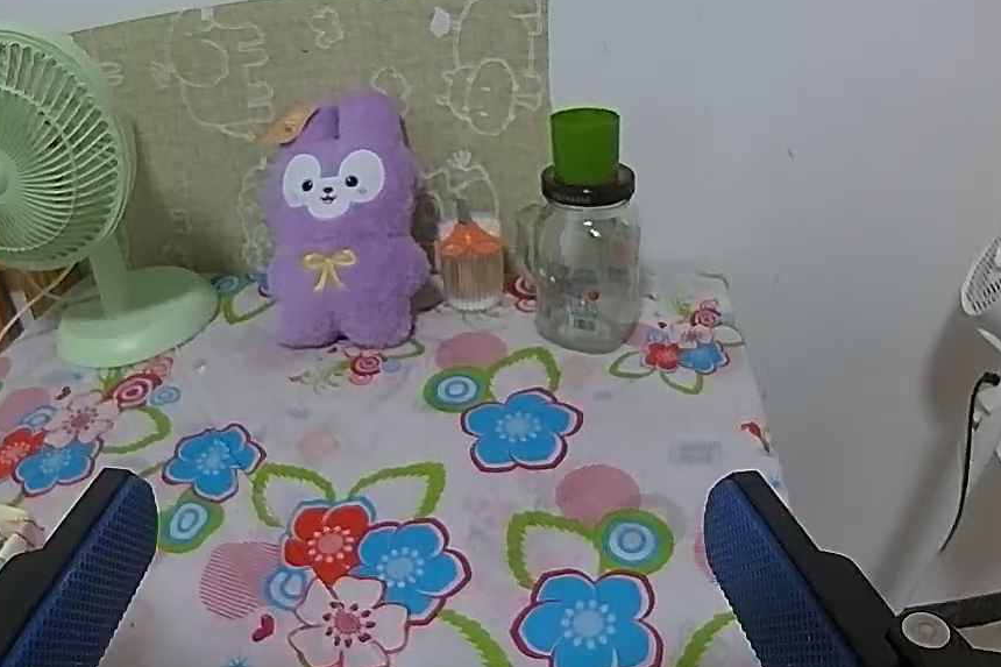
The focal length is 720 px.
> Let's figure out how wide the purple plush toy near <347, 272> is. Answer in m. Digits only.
0.122
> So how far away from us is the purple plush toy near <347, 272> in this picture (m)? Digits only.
0.587
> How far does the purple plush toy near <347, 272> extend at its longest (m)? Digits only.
0.220
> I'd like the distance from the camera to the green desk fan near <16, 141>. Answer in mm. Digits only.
474
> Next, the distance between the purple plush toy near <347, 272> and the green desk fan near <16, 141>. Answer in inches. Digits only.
11.4
